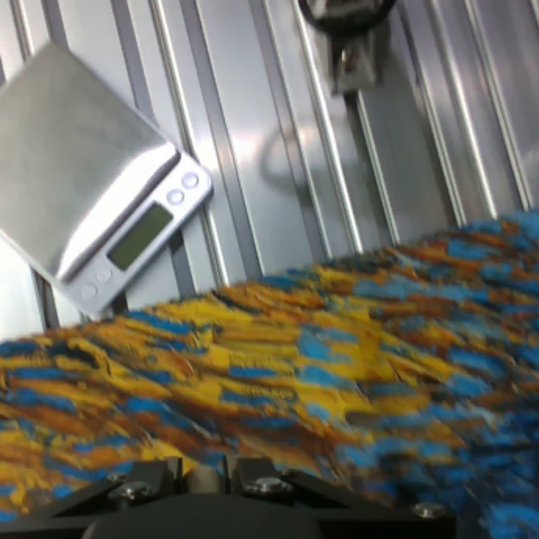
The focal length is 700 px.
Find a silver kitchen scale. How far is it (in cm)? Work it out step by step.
Pixel: (61, 164)
Opposite edges: (11, 243), (133, 110)
Span in pixels = √((133 - 11)² + (243 - 110)²) = 180 px
Actual span ≈ 10.0 cm
Distance from the camera = focal length × actual span / span in pixels = 700 × 10.0 / 180 = 38.9 cm
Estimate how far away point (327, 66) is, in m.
0.41
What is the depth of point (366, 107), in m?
0.41
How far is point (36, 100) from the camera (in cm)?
39.2
